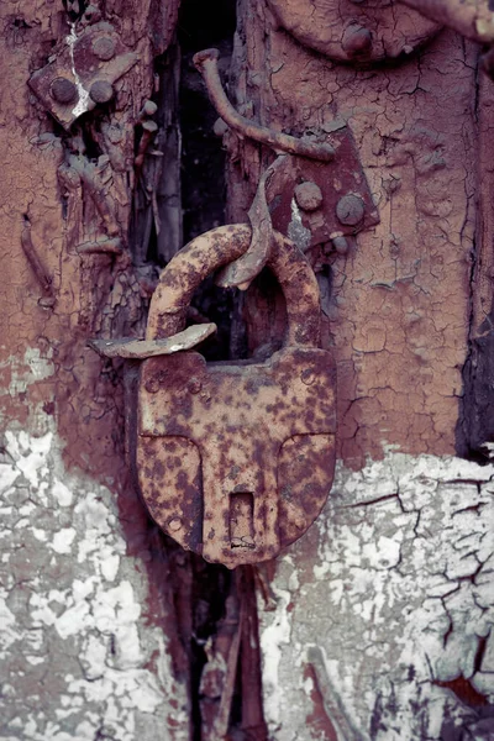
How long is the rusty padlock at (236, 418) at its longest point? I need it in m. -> 0.114 m
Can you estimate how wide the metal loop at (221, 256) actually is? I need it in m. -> 0.052 m
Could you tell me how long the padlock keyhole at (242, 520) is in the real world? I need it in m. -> 0.019 m
